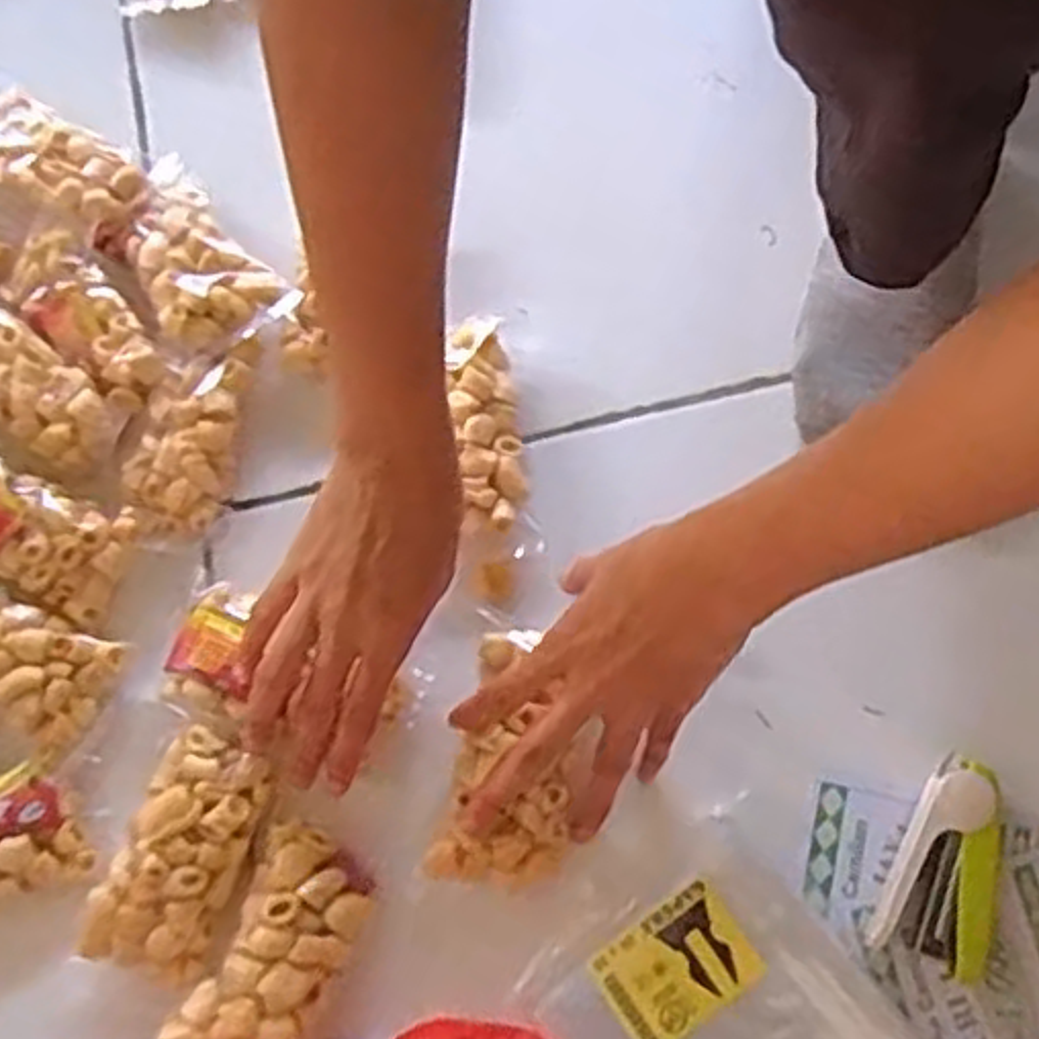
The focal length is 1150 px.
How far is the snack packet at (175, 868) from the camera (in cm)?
50.6
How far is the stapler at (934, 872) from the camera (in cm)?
49.8
